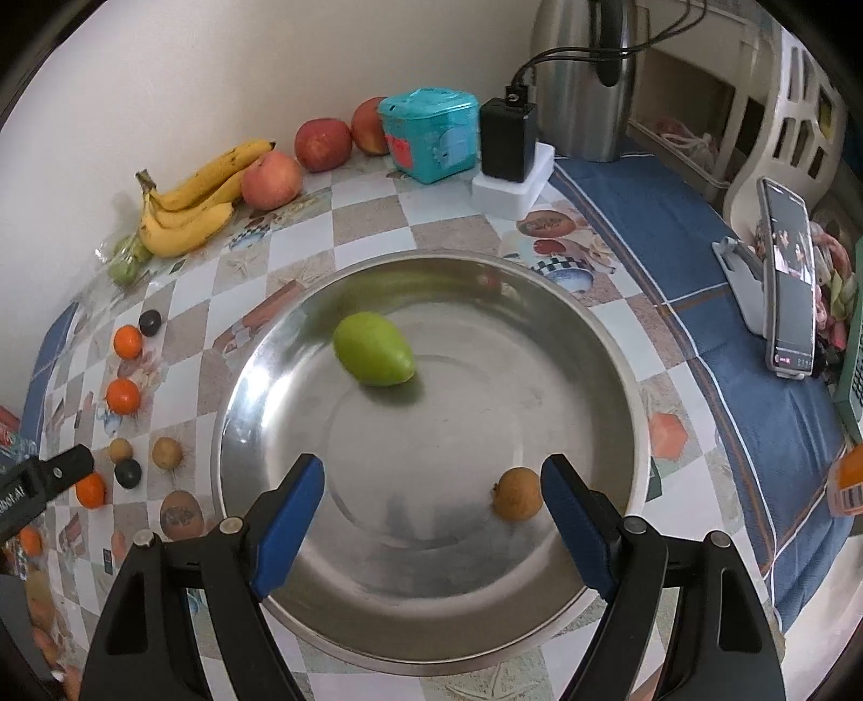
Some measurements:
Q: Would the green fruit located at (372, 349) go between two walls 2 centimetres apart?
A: no
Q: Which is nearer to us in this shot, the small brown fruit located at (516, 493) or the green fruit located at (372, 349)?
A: the small brown fruit
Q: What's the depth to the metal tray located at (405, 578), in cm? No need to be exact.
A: 15 centimetres
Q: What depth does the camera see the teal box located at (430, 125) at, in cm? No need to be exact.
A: 24 centimetres
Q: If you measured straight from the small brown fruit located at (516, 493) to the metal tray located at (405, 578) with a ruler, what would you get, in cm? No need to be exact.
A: 7 centimetres
